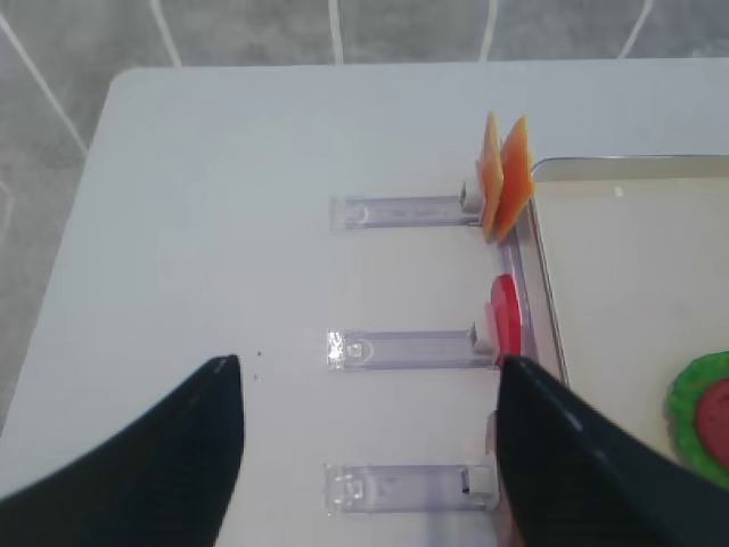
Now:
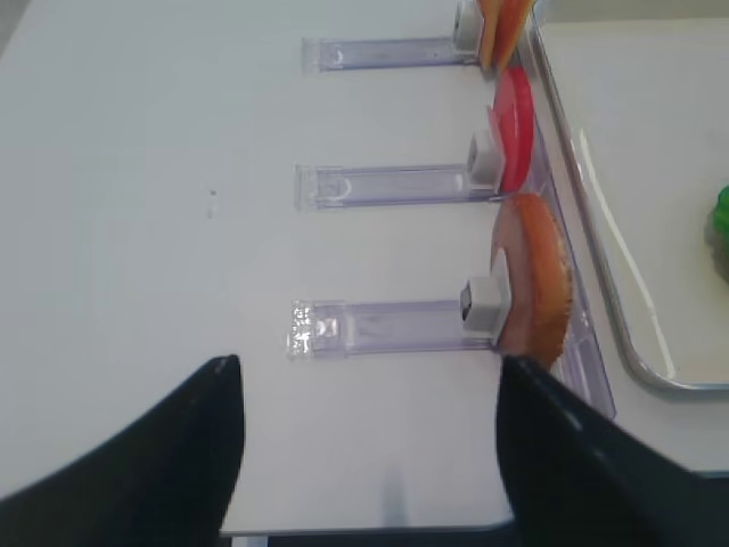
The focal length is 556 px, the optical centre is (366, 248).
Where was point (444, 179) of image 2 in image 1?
[450, 347]
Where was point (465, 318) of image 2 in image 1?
[465, 493]
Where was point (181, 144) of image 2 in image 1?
[232, 304]
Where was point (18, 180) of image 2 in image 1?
[100, 339]
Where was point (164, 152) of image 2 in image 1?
[218, 312]
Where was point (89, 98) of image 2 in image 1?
[153, 255]
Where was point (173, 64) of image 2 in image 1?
[222, 219]
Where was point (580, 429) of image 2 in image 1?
on the gripper
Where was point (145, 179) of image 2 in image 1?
[204, 339]
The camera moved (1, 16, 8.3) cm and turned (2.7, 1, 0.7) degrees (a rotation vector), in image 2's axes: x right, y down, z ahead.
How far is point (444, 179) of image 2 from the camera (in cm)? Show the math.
Match in image 1: (450, 347)
Lens distortion: small
With the camera's turn undone = (450, 347) rotated by (-2.7, -1, -0.7) degrees = (442, 373)
Disparity in y = 373 − 179 = 194 px
Pixels from centre = 373 − 248 = 125 px
Depth = (focal length × move down − pixels from centre × move ahead) / disparity = (556 × 16 − 125 × 8.3) / 194 = (8896 − 1037.5) / 194 = 7858.5 / 194 = 40.5 cm
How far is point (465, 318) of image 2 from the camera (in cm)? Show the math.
Match in image 1: (465, 493)
Lens distortion: small
With the camera's turn undone = (465, 493) rotated by (-2.7, -1, -0.7) degrees = (460, 523)
Disparity in y = 523 − 318 = 205 px
Pixels from centre = 523 − 248 = 275 px
Depth = (focal length × move down − pixels from centre × move ahead) / disparity = (556 × 16 − 275 × 8.3) / 205 = (8896 − 2282.5) / 205 = 6613.5 / 205 = 32.3 cm
